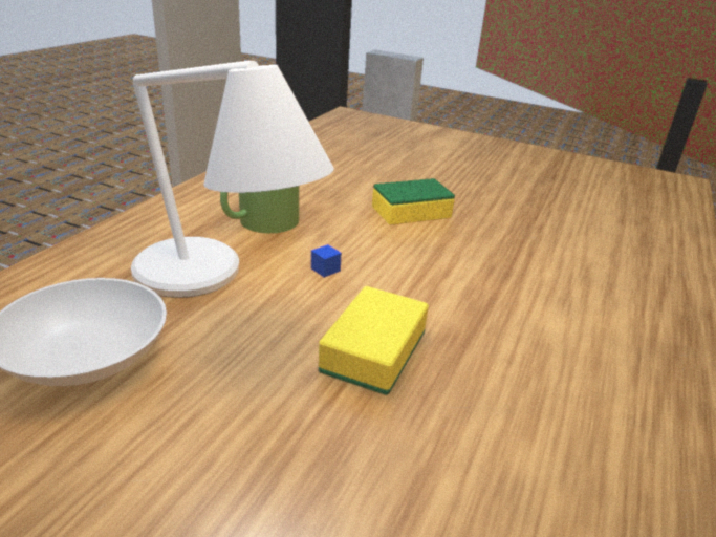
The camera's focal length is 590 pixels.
What distance separates the bowl seen at (x=74, y=330) from the camera? No need to be exact. Use a full sentence. Answer: The bowl seen at (x=74, y=330) appears at a camera distance of 593 millimeters.
How much distance lies between the bowl seen at (x=74, y=330) and the sponge seen at (x=373, y=340), point to point? No need to be exact. Use a full sentence. Answer: Going straight from the bowl seen at (x=74, y=330) to the sponge seen at (x=373, y=340) covers 302 millimeters.
For this image, determine the depth of the sponge seen at (x=373, y=340). No need to be exact. Use a full sentence. Answer: The sponge seen at (x=373, y=340) sits 554 millimeters from the camera.
How far into the scene is the point at (x=383, y=170), counting from the camera? No need to be exact. Use a full sentence. Answer: From the look of it, the point at (x=383, y=170) is 1042 millimeters from the camera.
what's the gap in depth from the point at (x=439, y=460) to the point at (x=95, y=270)
No need to be exact. Use a full sentence. Answer: Behind the point at (x=439, y=460), at a greater camera distance, sits the point at (x=95, y=270), by 221 millimeters.
In this picture, how far from the camera is the block seen at (x=325, y=260)? No need to be exact. Use a full sentence. Answer: The camera depth at the block seen at (x=325, y=260) is 706 millimeters.
The point at (x=261, y=476) is how far from the camera? No need to be exact. Use a full sentence. Answer: From where the picture was taken, the point at (x=261, y=476) is about 457 millimeters away.
